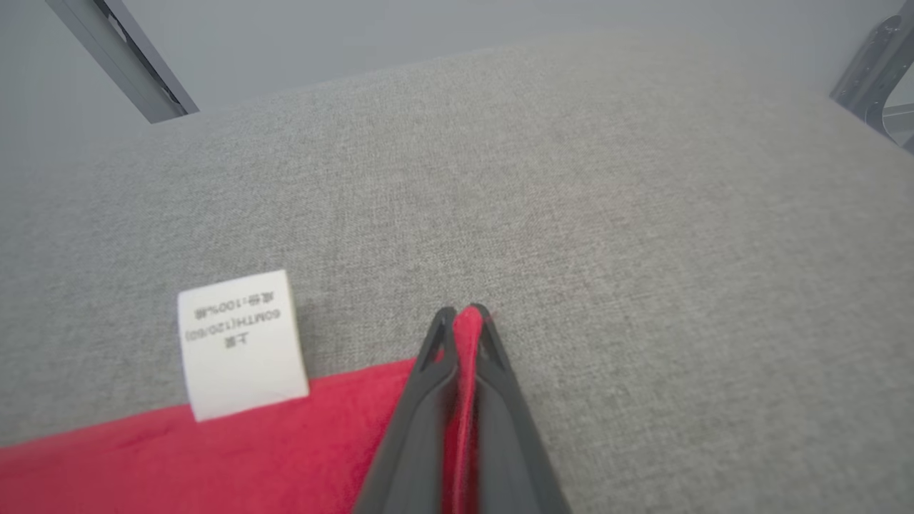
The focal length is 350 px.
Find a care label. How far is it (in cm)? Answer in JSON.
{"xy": [236, 313], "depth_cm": 8.1}
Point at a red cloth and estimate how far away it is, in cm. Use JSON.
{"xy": [274, 459], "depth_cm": 7.6}
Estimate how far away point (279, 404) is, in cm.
8.3
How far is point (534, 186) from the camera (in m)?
0.124
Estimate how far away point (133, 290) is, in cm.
11.3
